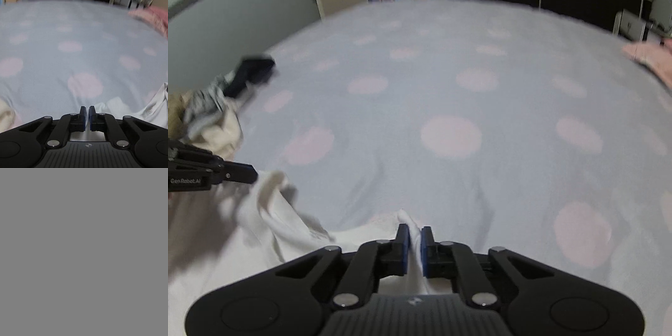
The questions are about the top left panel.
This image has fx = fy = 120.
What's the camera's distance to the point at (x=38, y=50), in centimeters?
29.6 centimeters.
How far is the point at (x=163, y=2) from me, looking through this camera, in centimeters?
93.8 centimeters.
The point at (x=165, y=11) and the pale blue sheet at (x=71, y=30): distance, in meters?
0.914 meters.
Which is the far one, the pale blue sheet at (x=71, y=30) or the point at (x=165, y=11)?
The point at (x=165, y=11).
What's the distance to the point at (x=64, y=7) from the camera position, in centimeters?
66.2 centimeters.
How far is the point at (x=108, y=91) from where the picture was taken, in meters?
0.240 meters.
